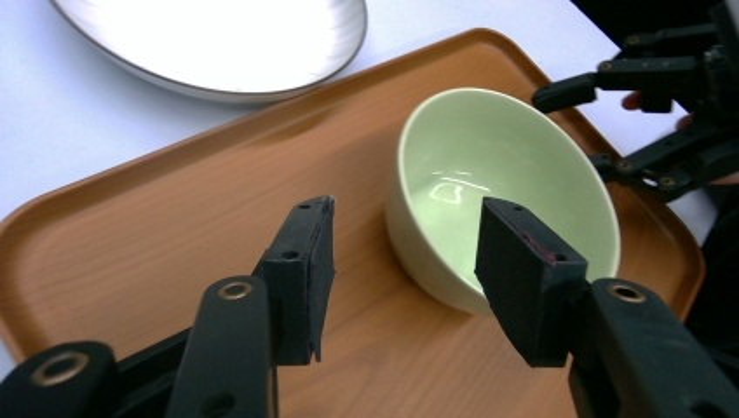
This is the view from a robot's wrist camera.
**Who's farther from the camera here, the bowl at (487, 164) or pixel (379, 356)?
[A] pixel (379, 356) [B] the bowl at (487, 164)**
B

